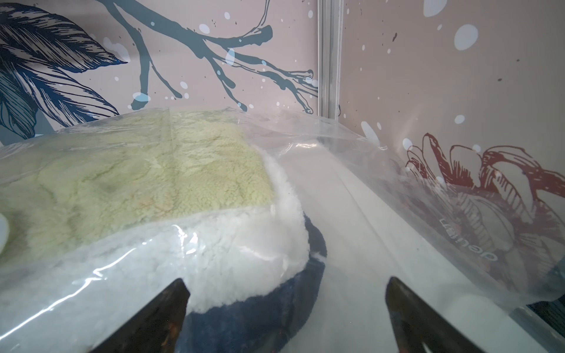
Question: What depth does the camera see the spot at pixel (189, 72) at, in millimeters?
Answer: Roughly 423 mm.

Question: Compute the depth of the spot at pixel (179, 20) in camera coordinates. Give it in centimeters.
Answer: Roughly 38.1 cm.

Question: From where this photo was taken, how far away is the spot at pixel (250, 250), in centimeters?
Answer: Roughly 14.4 cm.

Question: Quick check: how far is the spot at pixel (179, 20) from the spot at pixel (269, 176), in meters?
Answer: Roughly 0.392 m.

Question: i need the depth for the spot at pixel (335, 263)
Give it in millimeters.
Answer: Roughly 231 mm.

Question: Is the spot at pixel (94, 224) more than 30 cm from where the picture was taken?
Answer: No.

